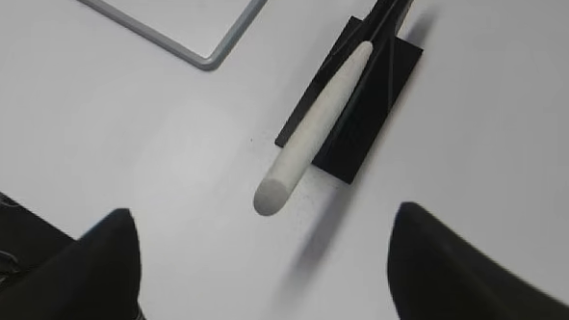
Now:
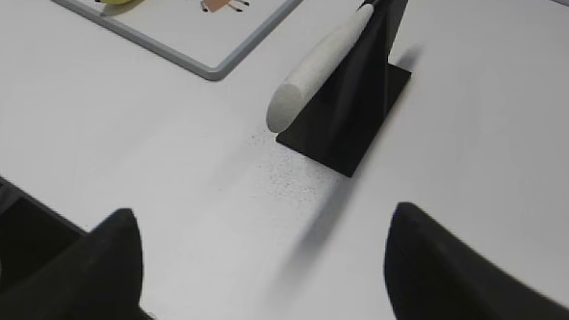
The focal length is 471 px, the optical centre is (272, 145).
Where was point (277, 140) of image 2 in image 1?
[276, 142]
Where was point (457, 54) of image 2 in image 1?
[475, 18]
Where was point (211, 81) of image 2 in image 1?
[204, 71]
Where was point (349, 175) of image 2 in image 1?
[349, 182]
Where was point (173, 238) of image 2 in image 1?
[179, 258]
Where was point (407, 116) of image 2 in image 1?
[412, 105]
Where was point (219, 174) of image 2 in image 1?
[219, 187]
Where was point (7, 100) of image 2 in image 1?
[0, 110]
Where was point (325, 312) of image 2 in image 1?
out of view
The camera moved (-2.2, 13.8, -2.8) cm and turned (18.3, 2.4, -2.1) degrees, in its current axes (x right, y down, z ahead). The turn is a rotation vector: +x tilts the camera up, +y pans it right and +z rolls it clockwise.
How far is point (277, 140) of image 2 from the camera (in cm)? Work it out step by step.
Match in image 1: (276, 142)
Lens distortion: small
Without the rotation = (276, 142) rotated by (-18.3, -2.4, 2.1) degrees = (253, 297)
Shift in y = 297 - 140 = 157 px
Pixels from centre = 297 - 145 = 152 px
Depth = (focal length · move down - pixels from centre · move ahead) / shift = (471 · 13.8 - 152 · (-2.8)) / 157 = (6499.8 - (-425.6)) / 157 = 6925.4 / 157 = 44.1 cm
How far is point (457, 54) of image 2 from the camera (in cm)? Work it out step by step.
Match in image 1: (475, 18)
Lens distortion: small
Without the rotation = (475, 18) rotated by (-18.3, -2.4, 2.1) degrees = (448, 179)
Shift in y = 179 - 54 = 125 px
Pixels from centre = 179 - 145 = 34 px
Depth = (focal length · move down - pixels from centre · move ahead) / shift = (471 · 13.8 - 34 · (-2.8)) / 125 = (6499.8 - (-95.2)) / 125 = 6595 / 125 = 52.8 cm
